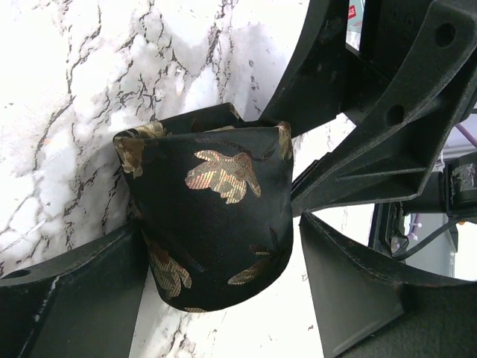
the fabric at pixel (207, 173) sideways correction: left by 0.6 cm
